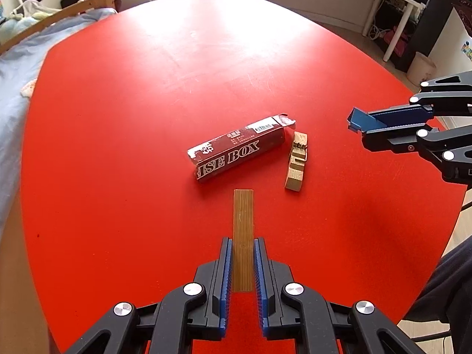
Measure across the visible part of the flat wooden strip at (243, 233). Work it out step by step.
Real span ≈ 5.9 cm
Edge pixels: (243, 189), (243, 292)
Span in the image = 292 − 189 = 103 px
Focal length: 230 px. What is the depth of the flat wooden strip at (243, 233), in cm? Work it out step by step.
Depth = focal length × real span / span in the image = 230 × 5.9 / 103 = 13.2 cm
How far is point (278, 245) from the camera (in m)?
0.148
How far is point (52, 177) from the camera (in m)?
0.158
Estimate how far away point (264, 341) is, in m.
0.118
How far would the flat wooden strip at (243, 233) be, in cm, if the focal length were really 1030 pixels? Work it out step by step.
Depth = focal length × real span / span in the image = 1030 × 5.9 / 103 = 59.0 cm
